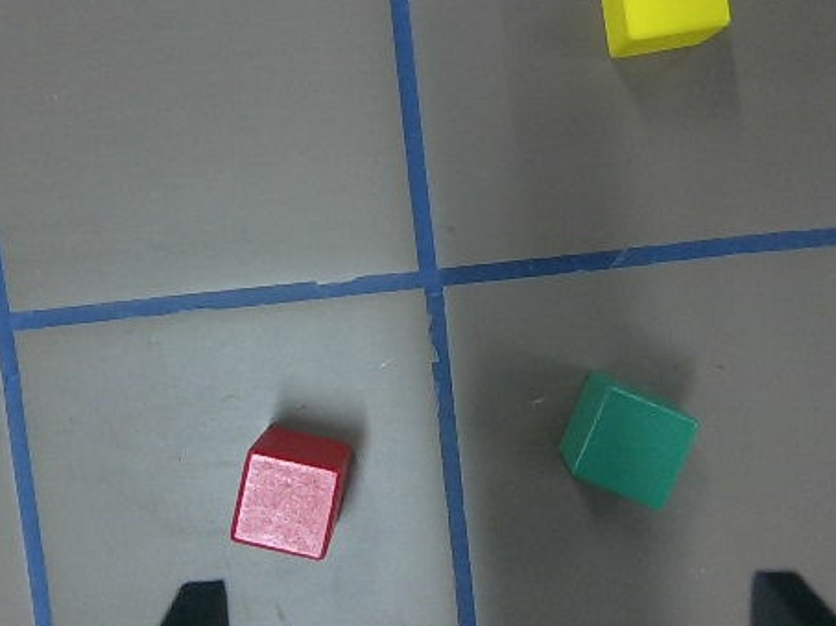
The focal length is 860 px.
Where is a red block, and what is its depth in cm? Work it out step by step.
Position in the image: (294, 469)
Edge pixels: (278, 549), (304, 434)
Apparent size = sqrt((304 - 278)^2 + (549 - 434)^2) = 118 px
Actual size: about 6.2 cm
Depth = focal length * actual size / apparent size = 860 * 6.2 / 118 = 45.2 cm
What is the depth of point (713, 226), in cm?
46.6
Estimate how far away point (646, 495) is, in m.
0.43
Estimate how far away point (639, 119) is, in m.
0.46
